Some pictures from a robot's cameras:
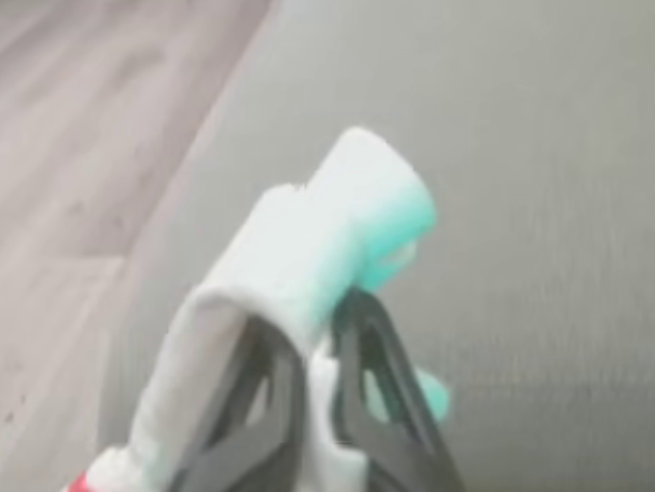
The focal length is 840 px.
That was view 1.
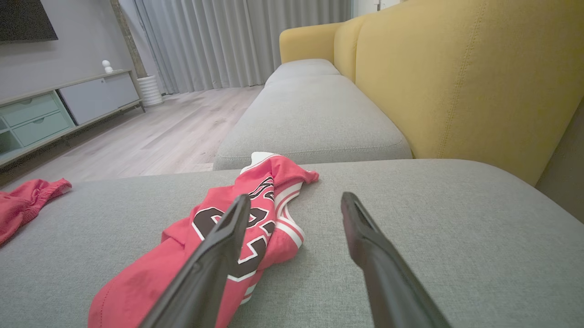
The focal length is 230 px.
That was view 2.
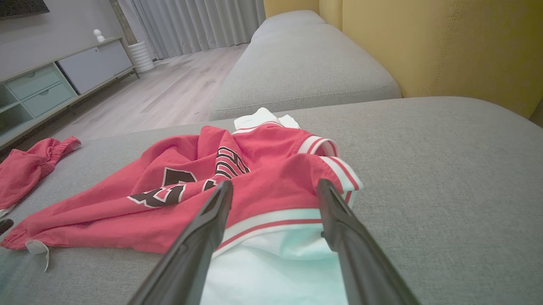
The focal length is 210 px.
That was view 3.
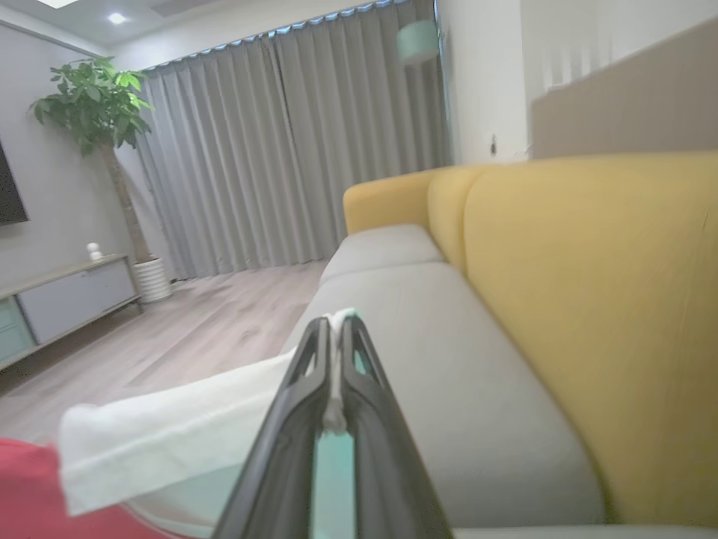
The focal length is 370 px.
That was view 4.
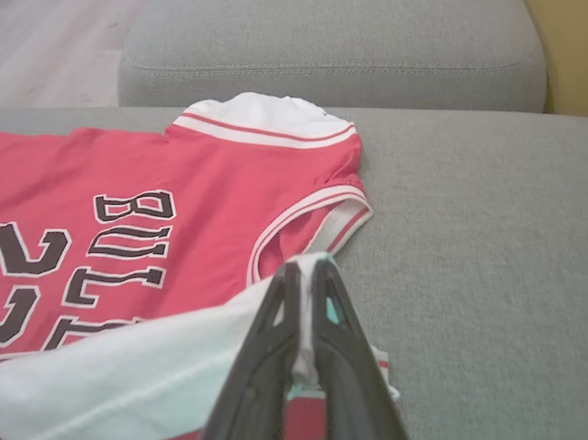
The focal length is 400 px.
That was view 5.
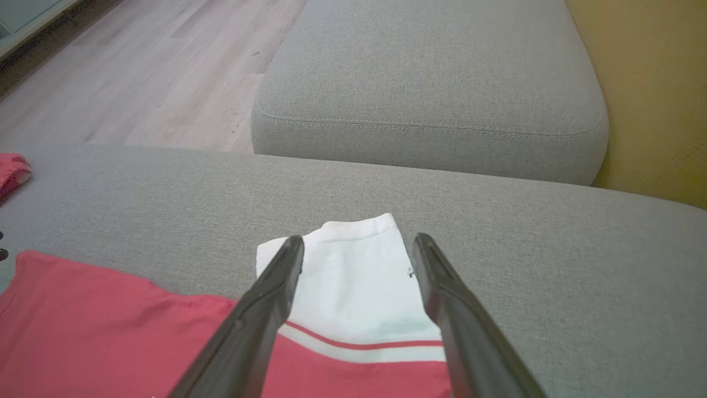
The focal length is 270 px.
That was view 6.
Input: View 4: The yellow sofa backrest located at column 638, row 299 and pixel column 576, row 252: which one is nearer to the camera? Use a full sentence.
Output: Comparing the yellow sofa backrest located at column 638, row 299 with pixel column 576, row 252, the nearer to the camera is the yellow sofa backrest located at column 638, row 299.
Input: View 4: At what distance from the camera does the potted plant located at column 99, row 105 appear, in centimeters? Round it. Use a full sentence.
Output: The potted plant located at column 99, row 105 is at a depth of 272 centimetres.
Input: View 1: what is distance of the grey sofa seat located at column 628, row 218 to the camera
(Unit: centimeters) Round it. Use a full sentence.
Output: The grey sofa seat located at column 628, row 218 has a depth from the camera of 50 centimetres.
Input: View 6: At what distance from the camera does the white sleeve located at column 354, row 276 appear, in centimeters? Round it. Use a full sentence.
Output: The estimated depth of the white sleeve located at column 354, row 276 from the camera is 22 centimetres.
